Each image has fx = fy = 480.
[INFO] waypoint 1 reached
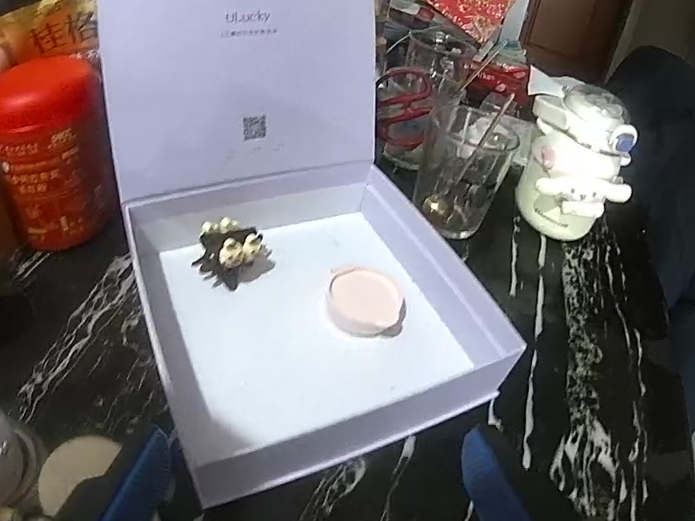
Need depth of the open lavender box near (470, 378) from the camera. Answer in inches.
The open lavender box near (470, 378) sits about 11.5 in away.
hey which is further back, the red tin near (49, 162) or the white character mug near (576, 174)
That's the white character mug.
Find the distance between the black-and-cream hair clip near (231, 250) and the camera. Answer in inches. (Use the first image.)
It's about 13.8 in away.
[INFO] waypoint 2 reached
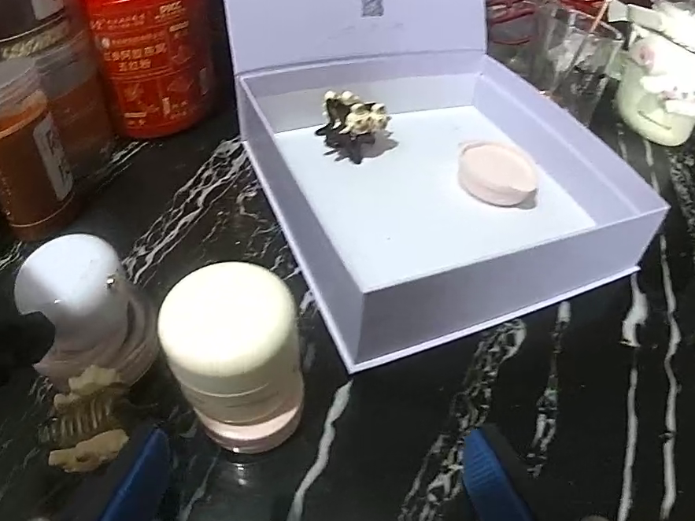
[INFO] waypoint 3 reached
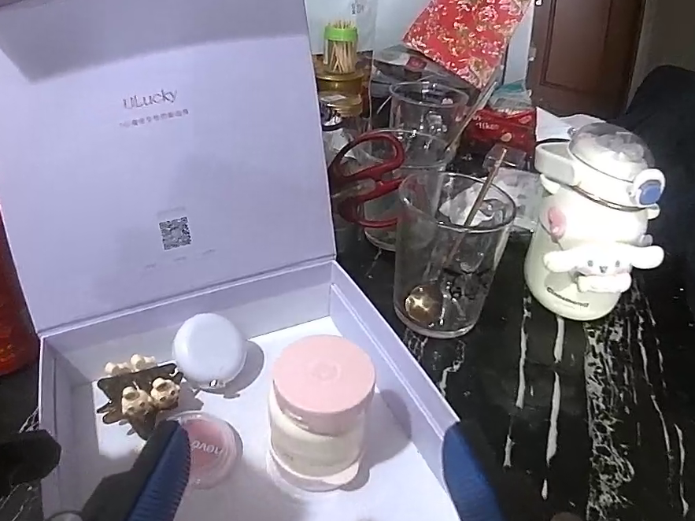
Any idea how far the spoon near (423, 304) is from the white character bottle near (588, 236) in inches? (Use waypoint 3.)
Just about 5.6 in.
